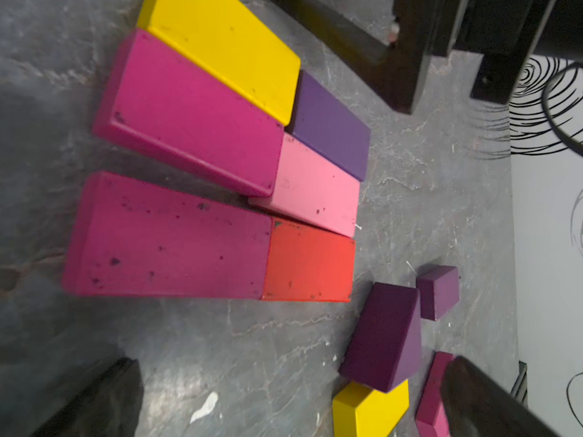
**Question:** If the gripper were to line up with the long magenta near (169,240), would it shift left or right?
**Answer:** Left

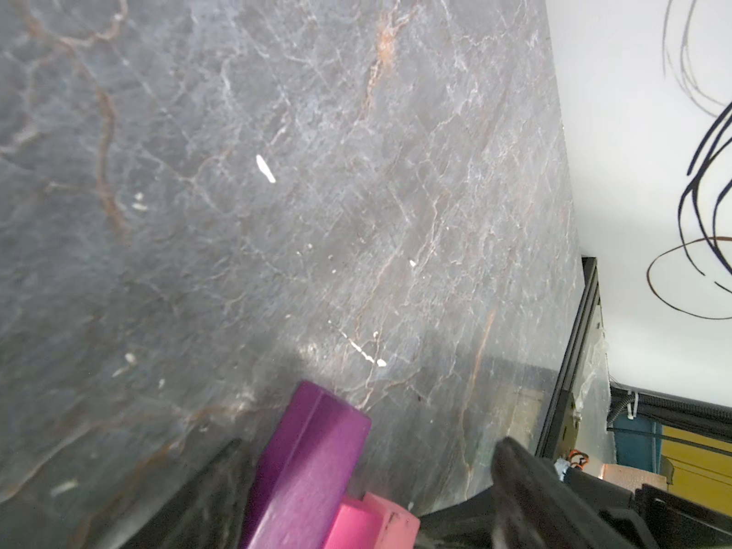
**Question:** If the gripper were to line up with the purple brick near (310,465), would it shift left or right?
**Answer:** Left

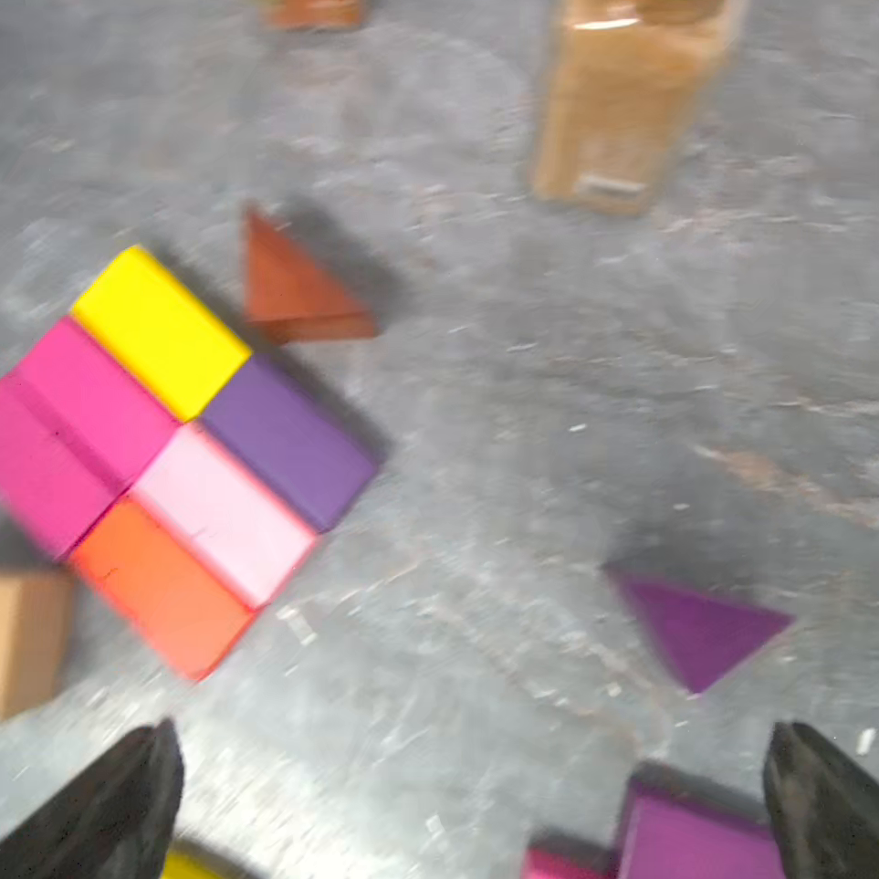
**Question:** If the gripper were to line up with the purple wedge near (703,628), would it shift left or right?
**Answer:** Right

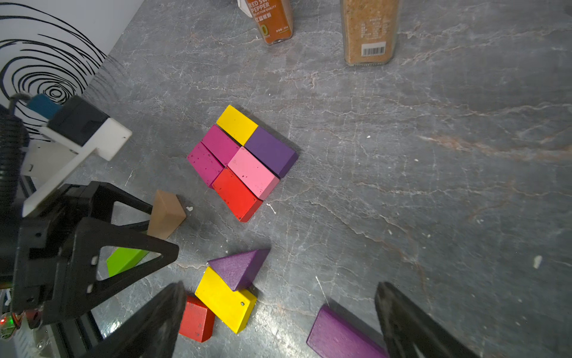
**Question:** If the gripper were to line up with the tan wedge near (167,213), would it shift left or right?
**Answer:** Left

